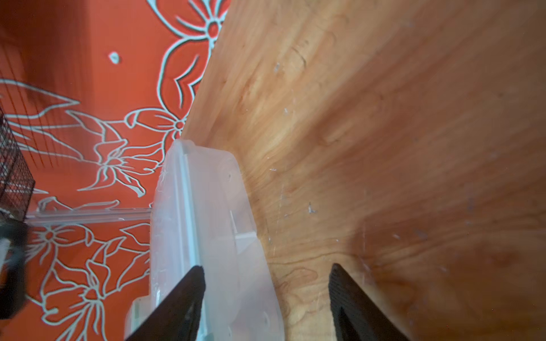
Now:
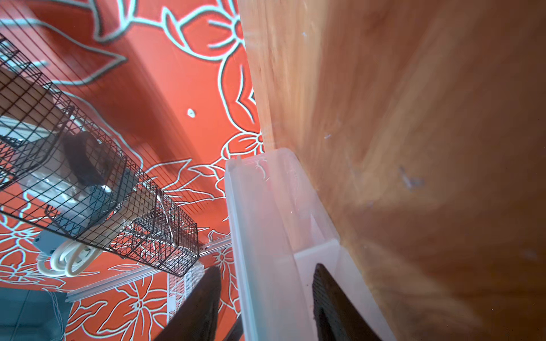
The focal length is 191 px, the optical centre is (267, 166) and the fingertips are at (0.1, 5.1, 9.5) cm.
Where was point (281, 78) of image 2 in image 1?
[249, 111]
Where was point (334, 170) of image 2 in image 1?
[268, 189]
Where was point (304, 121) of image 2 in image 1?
[257, 150]
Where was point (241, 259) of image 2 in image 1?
[190, 229]
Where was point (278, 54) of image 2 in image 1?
[256, 96]
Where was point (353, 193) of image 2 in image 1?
[276, 207]
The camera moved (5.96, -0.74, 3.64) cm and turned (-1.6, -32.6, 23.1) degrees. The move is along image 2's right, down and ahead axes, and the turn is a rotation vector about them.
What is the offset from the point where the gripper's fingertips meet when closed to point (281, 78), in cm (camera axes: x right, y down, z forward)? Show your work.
Same point in image 1: (249, 111)
Lens distortion: small
Corrected for the turn = (249, 111) rotated by (1.6, 32.6, -23.1) degrees = (337, 90)
Parallax in x = 337 - 281 = 56 px
Pixels from centre = 337 - 267 = 70 px
Depth = (focal length * move right - pixels from centre * move ahead) / parallax = (191 * 5.96 - 70 * 3.64) / 56 = (1138.36 - 254.8) / 56 = 883.56 / 56 = 15.8 cm
Right of the camera ≈ 1.2 cm
Down from the camera ≈ -6.7 cm
Offset = (right, down, depth) - fingertips = (1.2, -6.7, 15.8) - (0.1, 5.1, 9.5) = (1.1, -11.8, 6.3) cm
Between the fingers? no
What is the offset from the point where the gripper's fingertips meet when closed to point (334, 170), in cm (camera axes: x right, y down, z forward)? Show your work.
Same point in image 1: (268, 189)
Lens distortion: small
Corrected for the turn = (268, 189) rotated by (1.6, 32.6, -23.1) degrees = (398, 160)
Parallax in x = 398 - 334 = 64 px
Pixels from centre = 398 - 267 = 131 px
Depth = (focal length * move right - pixels from centre * move ahead) / parallax = (191 * 5.96 - 131 * 3.64) / 64 = (1138.36 - 476.84) / 64 = 661.52 / 64 = 10.3 cm
Right of the camera = (x - centre x) * depth / focal length = (334 - 267) * 10.3 / 191 = 3.6 cm
Down from the camera = (y - centre y) * depth / focal length = (170 - 166) * 10.3 / 191 = 0.2 cm
Offset = (right, down, depth) - fingertips = (3.6, 0.2, 10.3) - (0.1, 5.1, 9.5) = (3.5, -4.9, 0.8) cm
Between the fingers? no
